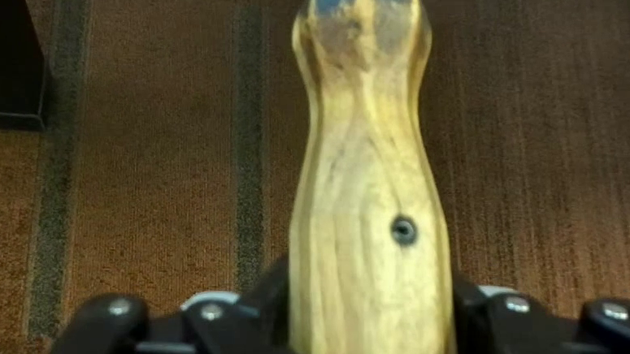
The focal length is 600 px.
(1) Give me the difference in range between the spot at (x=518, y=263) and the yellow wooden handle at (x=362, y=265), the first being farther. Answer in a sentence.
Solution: How much farther the spot at (x=518, y=263) is than the yellow wooden handle at (x=362, y=265) from the camera: 0.994 m.
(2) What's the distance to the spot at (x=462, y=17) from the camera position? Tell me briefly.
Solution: The spot at (x=462, y=17) is at a depth of 1.244 m.
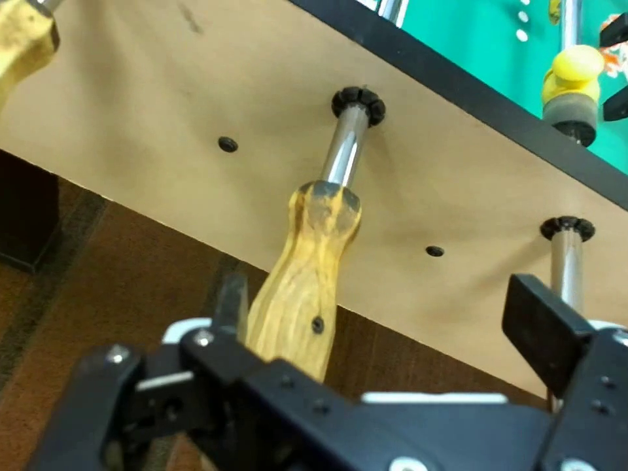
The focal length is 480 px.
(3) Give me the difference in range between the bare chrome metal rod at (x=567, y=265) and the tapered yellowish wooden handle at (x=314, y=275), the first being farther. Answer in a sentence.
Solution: How much farther the bare chrome metal rod at (x=567, y=265) is than the tapered yellowish wooden handle at (x=314, y=275) from the camera: 0.101 m.
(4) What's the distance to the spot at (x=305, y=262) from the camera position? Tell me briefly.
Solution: The spot at (x=305, y=262) is at a depth of 0.195 m.
